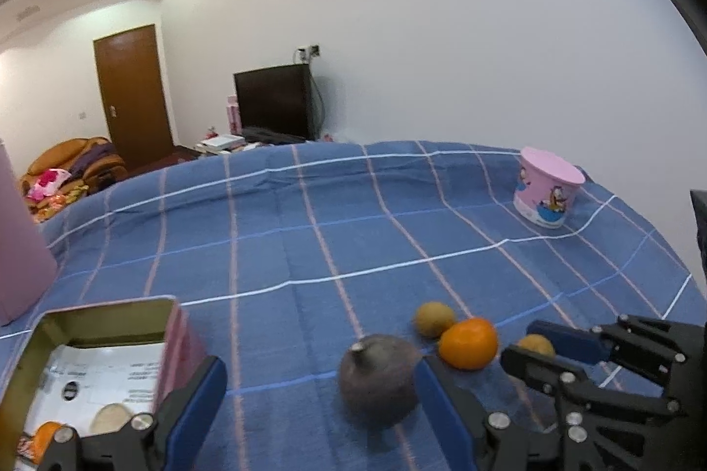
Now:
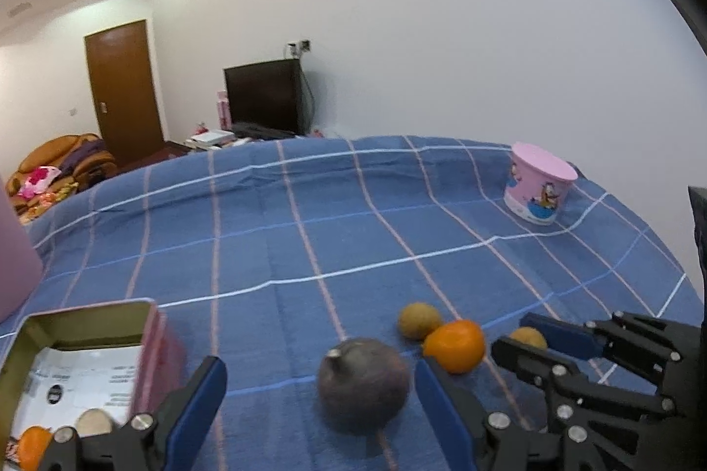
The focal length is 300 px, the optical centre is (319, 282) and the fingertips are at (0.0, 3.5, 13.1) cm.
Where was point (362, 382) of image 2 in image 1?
[383, 376]
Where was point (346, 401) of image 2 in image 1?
[366, 396]
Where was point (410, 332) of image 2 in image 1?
[425, 330]
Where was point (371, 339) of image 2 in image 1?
[390, 336]
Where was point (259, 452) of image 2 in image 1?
[280, 446]
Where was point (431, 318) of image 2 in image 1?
[446, 317]
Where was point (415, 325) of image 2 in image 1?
[430, 323]
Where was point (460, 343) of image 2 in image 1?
[473, 339]
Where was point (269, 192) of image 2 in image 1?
[286, 195]
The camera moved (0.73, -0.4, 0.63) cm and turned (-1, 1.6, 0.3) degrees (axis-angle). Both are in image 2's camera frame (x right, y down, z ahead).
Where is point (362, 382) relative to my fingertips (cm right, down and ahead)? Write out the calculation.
Match in image 1: (383, 376)
Lens distortion: small
Corrected for the turn = (383, 376) rotated by (1, -1.6, -0.3) degrees = (374, 369)
Parallax in y = 369 - 382 = -13 px
Pixels from centre = 369 - 282 = 87 px
Depth = (focal length * move down - pixels from centre * move ahead) / parallax = (300 * (-0.4) - 87 * 0.63) / (-13) = (-120 - 54.81) / (-13) = -174.81 / (-13) = 13.4 cm
Right of the camera ≈ 2.0 cm
Down from the camera ≈ 4.7 cm
Offset = (right, down, depth) - fingertips = (2.0, 4.7, 13.4) - (0.0, 3.5, 13.1) = (2.0, 1.2, 0.3) cm
Would the fingertips close on that exact spot? maybe
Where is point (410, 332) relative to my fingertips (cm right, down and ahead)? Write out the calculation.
Match in image 1: (425, 330)
Lens distortion: small
Corrected for the turn = (425, 330) rotated by (1, -1.6, -0.3) degrees = (416, 324)
Parallax in y = 324 - 332 = -8 px, too small to triangulate
Estimated depth ≈ 19.0 cm
Right of the camera ≈ 6.0 cm
Down from the camera ≈ 3.3 cm
Offset = (right, down, depth) - fingertips = (6.0, 3.3, 19.0) - (0.0, 3.5, 13.1) = (6.0, -0.2, 5.9) cm
Would the fingertips close on that exact spot? no
